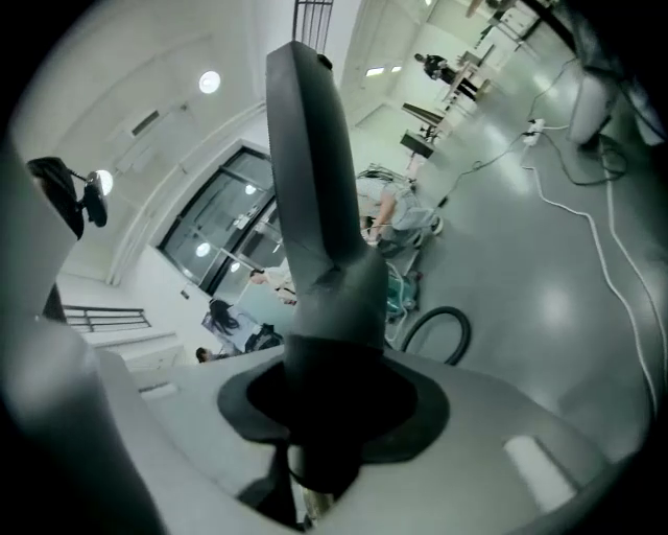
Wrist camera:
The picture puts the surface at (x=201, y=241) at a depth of 280 centimeters.
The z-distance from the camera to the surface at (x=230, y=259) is 279 centimeters.
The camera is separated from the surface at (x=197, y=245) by 277 centimeters.
